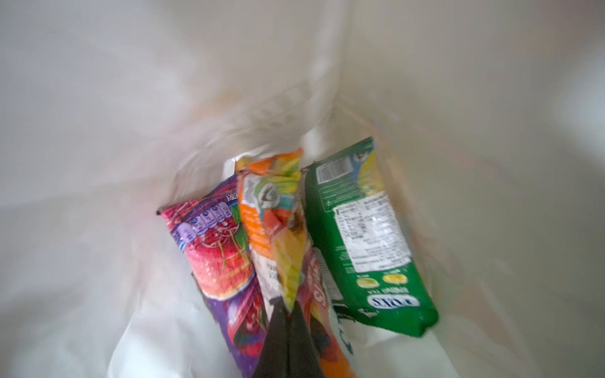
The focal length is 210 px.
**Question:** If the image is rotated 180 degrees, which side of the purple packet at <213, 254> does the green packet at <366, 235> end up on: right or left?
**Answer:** left

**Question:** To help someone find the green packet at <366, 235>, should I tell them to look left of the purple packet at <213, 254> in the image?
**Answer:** no

